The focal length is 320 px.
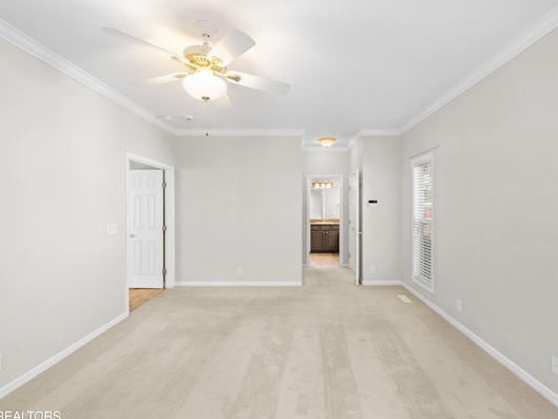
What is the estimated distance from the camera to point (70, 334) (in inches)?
124

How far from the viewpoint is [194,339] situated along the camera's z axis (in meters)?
3.42

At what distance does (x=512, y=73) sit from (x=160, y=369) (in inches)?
152

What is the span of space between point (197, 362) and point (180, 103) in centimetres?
307

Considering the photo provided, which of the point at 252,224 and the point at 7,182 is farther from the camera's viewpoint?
the point at 252,224

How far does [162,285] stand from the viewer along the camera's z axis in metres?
5.51

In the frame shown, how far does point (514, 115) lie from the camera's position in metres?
2.49

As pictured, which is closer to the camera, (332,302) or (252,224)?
(332,302)

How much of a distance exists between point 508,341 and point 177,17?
3595 millimetres

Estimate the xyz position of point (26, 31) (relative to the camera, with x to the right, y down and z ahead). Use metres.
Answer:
(-1.87, -1.33, 2.55)

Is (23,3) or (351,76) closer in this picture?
(23,3)

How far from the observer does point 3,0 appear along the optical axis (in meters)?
2.19

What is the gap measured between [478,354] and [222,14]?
353 centimetres

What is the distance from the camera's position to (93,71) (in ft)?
10.7

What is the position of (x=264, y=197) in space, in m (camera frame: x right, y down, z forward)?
(-0.24, -0.20, 5.50)

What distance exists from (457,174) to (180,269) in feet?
14.7

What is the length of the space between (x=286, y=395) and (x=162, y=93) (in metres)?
3.40

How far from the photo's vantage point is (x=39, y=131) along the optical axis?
2827mm

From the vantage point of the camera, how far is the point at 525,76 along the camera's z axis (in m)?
2.36

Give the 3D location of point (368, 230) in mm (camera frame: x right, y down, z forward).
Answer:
(1566, 366, 5448)

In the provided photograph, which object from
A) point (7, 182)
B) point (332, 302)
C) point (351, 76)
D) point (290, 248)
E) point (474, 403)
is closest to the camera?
point (474, 403)

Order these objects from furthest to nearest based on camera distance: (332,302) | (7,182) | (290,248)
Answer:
(290,248)
(332,302)
(7,182)

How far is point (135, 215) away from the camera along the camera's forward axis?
548 centimetres
